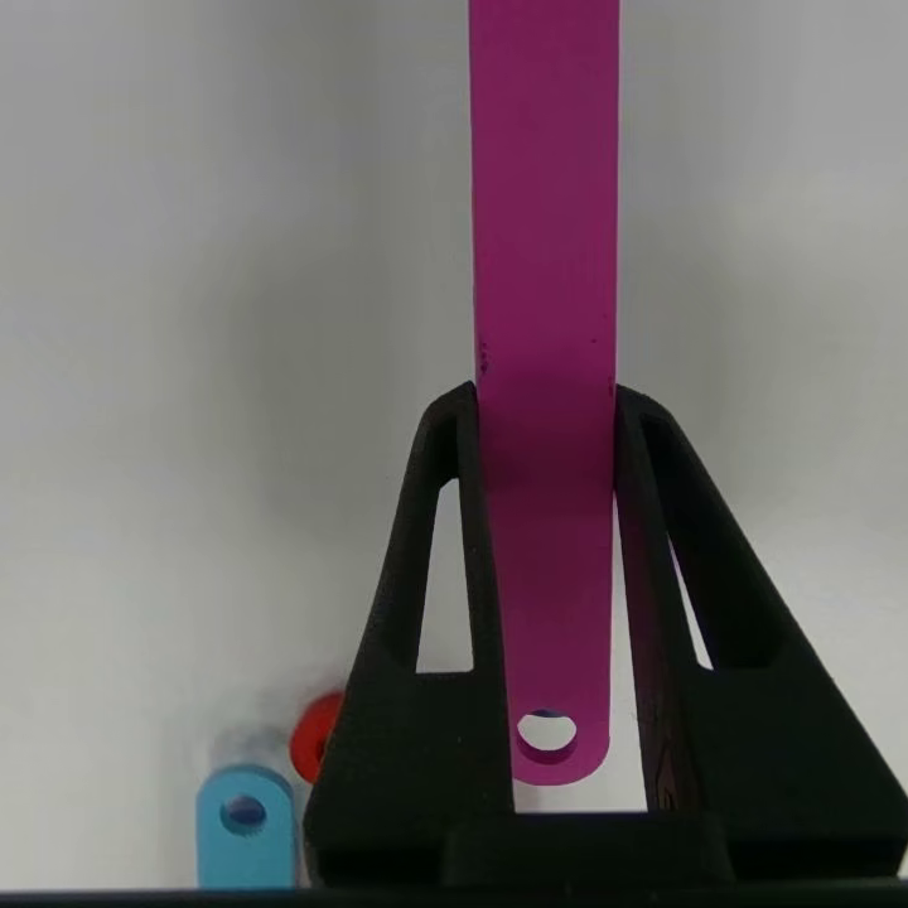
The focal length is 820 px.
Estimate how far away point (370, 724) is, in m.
0.07
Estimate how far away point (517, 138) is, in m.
0.11
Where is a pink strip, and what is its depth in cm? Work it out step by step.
Position in the image: (546, 254)
Opposite edges: (477, 392), (616, 392)
Size in the image = 616 - 477 = 139 px
Physical size ≈ 2.0 cm
Depth = focal length × physical size / size in the image = 820 × 2.0 / 139 = 11.8 cm
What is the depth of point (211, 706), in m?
0.18
